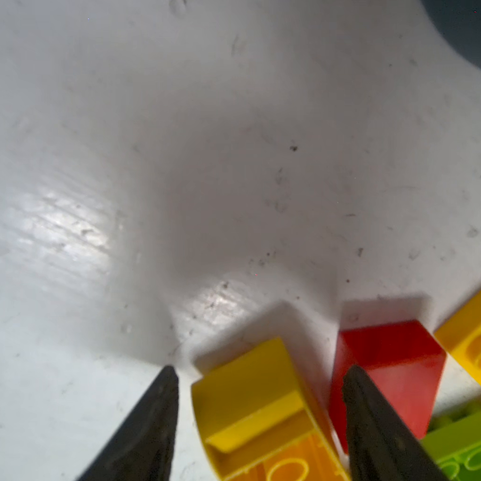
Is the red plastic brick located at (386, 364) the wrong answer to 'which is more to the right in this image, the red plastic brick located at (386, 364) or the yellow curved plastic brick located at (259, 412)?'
no
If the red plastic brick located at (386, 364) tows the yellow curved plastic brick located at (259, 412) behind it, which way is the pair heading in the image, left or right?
right
